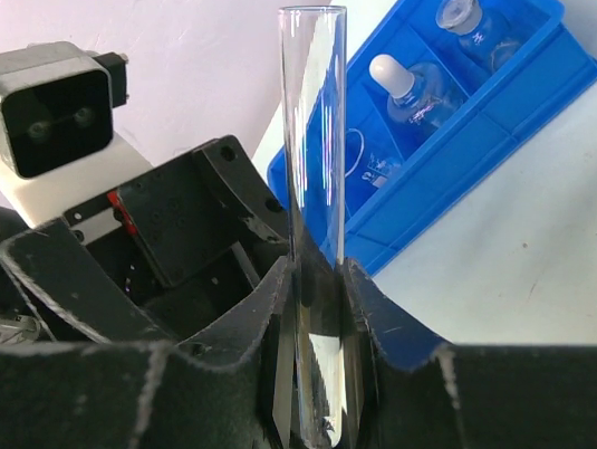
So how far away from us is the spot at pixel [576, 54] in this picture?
31.9 centimeters
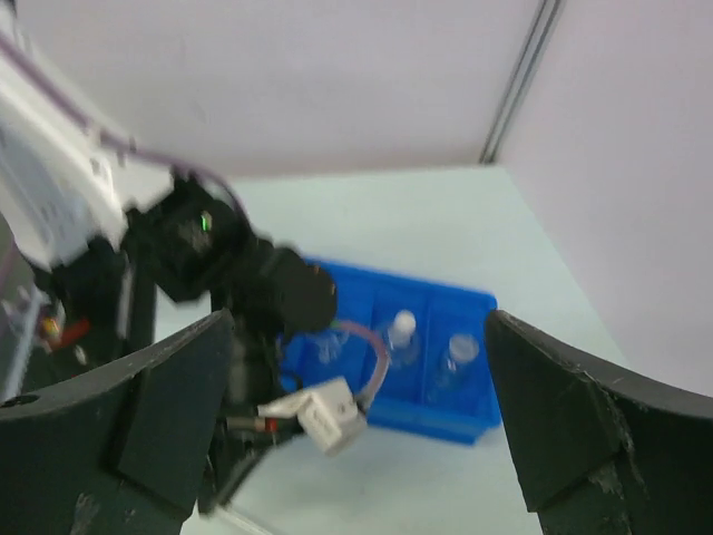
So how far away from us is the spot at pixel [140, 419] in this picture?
8.8 centimeters
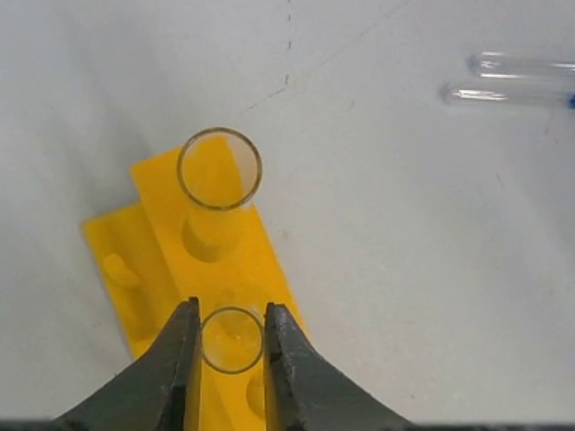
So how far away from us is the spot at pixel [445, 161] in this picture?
32.9 centimeters
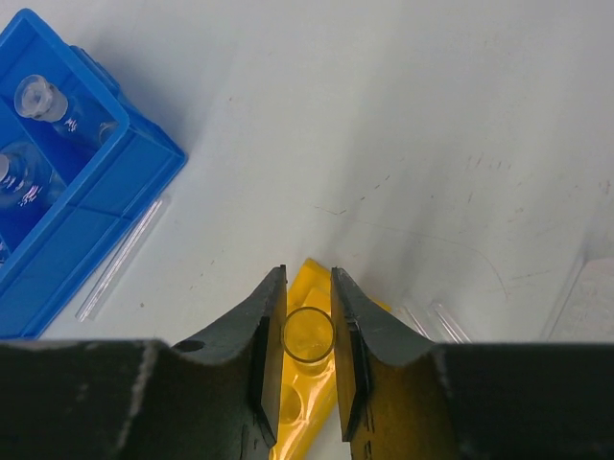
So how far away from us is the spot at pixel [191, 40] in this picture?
40.2 centimeters
